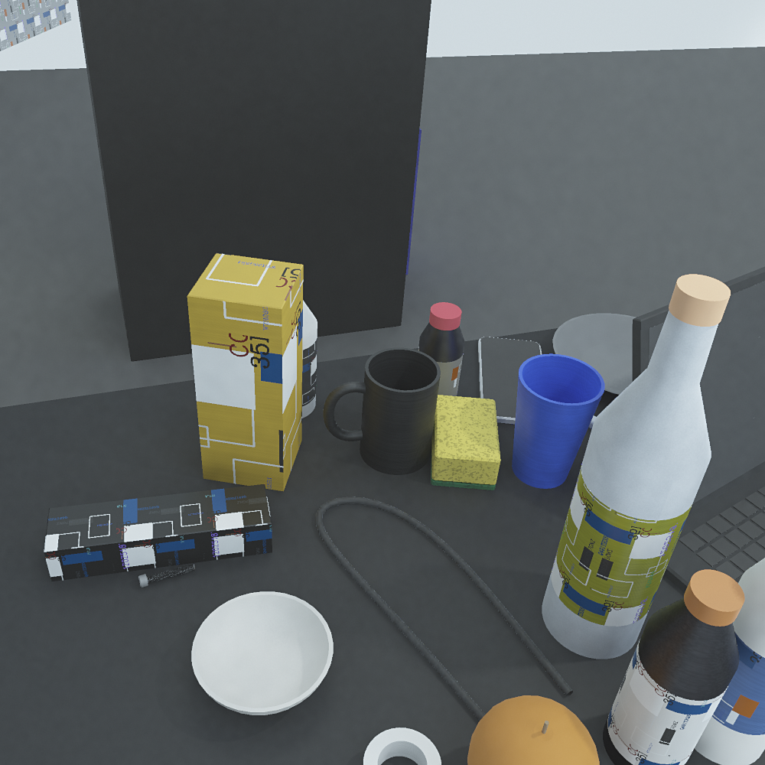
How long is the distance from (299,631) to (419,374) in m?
0.267

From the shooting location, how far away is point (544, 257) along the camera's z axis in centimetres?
312.7

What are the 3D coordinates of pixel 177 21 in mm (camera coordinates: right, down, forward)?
(-478, -840, 1929)

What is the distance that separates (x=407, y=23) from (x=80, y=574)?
5.995 feet

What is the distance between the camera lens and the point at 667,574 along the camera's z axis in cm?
68.8

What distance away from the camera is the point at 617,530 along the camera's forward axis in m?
0.546

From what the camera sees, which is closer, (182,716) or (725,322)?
(182,716)

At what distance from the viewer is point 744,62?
552.7 cm

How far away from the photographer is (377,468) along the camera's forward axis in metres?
0.771

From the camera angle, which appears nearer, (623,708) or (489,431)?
(623,708)

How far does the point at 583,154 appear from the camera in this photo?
3994mm

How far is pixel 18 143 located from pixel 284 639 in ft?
11.919

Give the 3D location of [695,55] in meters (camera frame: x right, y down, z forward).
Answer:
(2.112, -2.205, 5.585)

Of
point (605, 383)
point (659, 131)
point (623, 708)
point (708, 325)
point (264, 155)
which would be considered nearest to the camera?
point (708, 325)

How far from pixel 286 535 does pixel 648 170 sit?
3635mm

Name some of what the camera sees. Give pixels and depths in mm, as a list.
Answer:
- sponge (465, 443): 754 mm
- mug (392, 411): 725 mm

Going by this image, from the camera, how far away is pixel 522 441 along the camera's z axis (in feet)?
2.445

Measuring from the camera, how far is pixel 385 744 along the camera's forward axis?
539 millimetres
